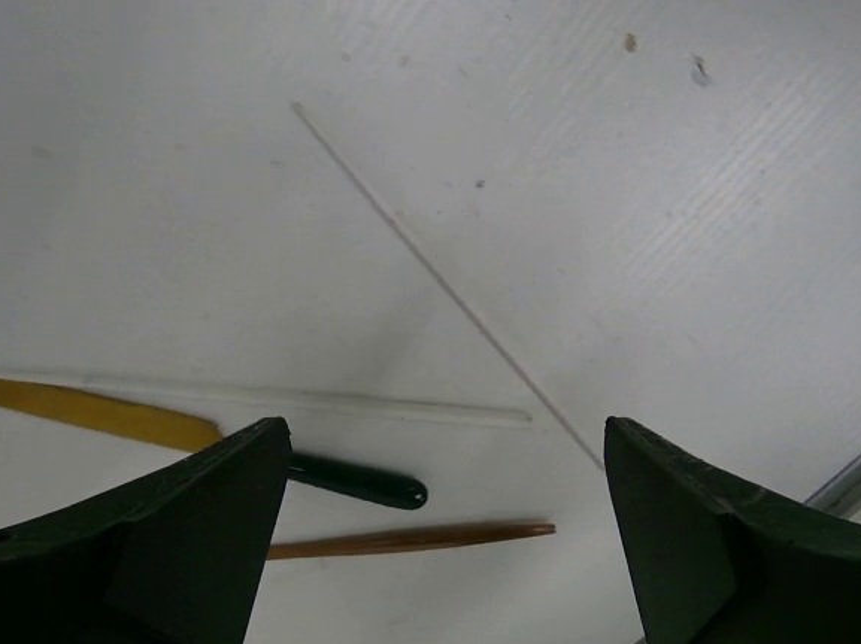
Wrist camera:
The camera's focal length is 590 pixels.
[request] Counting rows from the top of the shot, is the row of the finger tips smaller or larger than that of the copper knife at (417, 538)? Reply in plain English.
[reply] The row number is smaller for the finger tips.
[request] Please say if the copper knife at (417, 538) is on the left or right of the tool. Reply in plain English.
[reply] Left, judging by the image.
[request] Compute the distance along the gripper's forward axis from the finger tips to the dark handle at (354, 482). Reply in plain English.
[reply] Approx. 39 millimetres.
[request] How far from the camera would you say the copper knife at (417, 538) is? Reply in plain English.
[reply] Somewhere near 271 millimetres.
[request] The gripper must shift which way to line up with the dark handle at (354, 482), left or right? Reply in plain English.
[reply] My answer: left.
